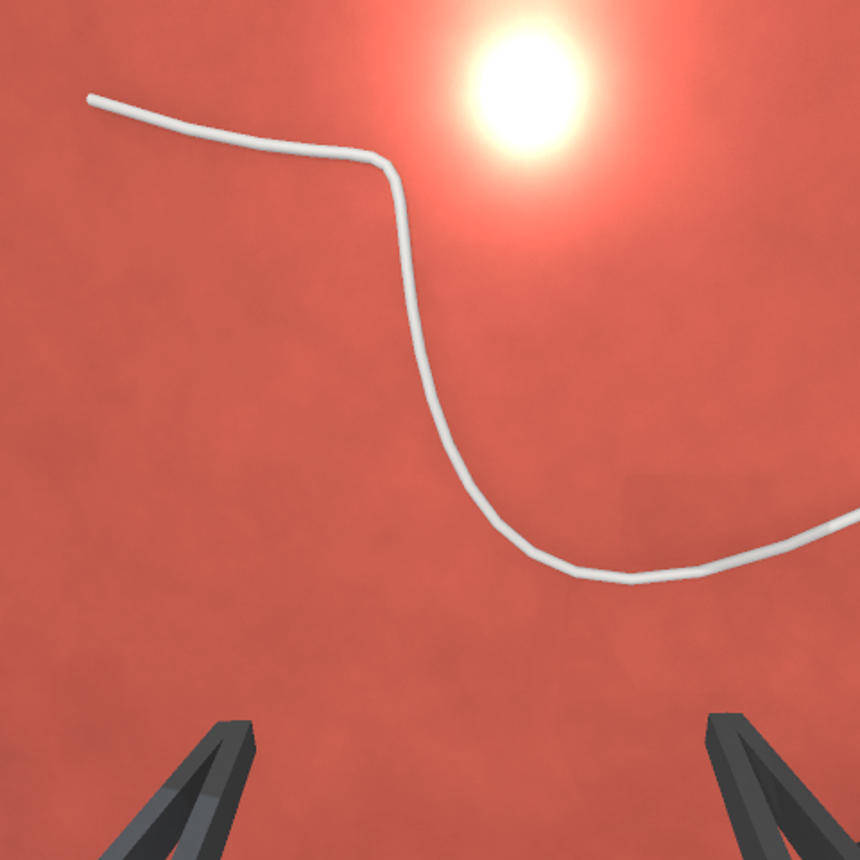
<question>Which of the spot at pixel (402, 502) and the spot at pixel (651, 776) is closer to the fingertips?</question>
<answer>Closest is the spot at pixel (402, 502).</answer>
